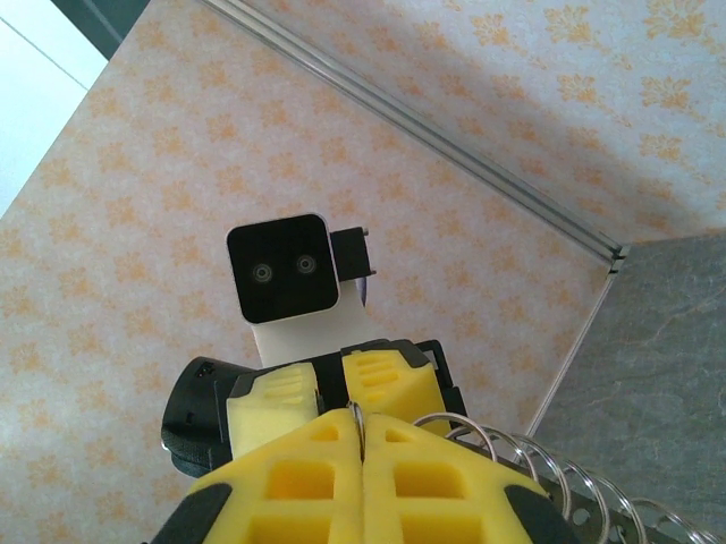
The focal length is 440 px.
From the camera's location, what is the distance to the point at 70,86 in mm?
2212

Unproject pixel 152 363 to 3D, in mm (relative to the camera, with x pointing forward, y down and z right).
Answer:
(743, 160, -362)

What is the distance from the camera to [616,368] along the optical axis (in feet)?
2.056

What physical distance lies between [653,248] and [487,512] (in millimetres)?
776

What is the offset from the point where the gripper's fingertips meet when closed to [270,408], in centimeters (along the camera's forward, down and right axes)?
(1.8, 0.0, -2.5)

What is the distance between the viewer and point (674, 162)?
1.770 feet

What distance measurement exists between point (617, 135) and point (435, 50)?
0.261 meters

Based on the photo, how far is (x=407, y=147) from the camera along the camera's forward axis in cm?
80.4

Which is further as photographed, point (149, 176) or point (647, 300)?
point (149, 176)

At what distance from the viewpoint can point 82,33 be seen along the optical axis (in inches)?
85.52

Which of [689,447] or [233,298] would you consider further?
[233,298]

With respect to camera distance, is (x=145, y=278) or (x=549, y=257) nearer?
(x=145, y=278)

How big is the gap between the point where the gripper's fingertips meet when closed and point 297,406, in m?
0.024

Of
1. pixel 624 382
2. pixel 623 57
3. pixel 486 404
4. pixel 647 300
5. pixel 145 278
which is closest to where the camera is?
pixel 623 57

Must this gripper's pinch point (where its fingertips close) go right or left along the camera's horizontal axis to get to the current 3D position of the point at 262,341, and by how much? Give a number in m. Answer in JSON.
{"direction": "left", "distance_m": 0.045}

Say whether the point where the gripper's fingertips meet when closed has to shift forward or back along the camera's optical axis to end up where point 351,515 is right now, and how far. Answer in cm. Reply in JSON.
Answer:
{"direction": "back", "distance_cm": 3.6}

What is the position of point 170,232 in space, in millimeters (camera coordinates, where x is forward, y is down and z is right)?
(753, -60, -336)

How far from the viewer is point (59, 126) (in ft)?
7.391

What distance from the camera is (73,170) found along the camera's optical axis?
738 millimetres

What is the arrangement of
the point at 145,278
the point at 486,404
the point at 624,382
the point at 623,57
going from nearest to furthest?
the point at 623,57 → the point at 624,382 → the point at 145,278 → the point at 486,404

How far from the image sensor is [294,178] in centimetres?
78.0

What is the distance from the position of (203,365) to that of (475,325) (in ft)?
2.036

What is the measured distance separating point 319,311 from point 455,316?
65.0 cm

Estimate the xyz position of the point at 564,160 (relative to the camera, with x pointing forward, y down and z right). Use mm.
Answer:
(666, -163, 297)

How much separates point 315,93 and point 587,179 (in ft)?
1.566

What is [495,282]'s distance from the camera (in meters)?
0.817

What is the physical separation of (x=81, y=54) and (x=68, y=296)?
2052mm
